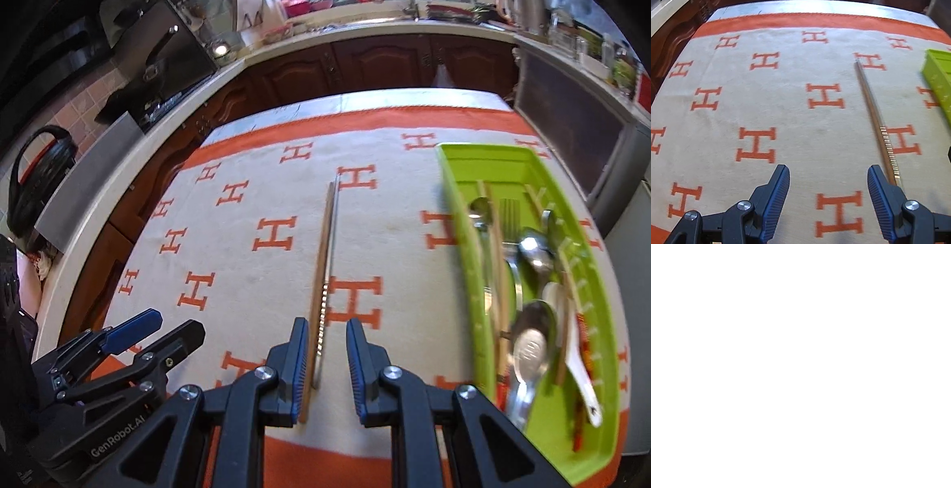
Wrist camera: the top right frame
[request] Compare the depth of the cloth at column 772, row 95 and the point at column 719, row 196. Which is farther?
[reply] the cloth at column 772, row 95
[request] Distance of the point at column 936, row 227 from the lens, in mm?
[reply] 59 mm
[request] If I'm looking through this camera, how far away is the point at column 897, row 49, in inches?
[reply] 12.4 in
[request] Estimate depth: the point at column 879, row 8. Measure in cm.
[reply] 43.7 cm
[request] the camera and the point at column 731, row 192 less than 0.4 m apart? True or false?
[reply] true
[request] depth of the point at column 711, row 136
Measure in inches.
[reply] 8.8 in
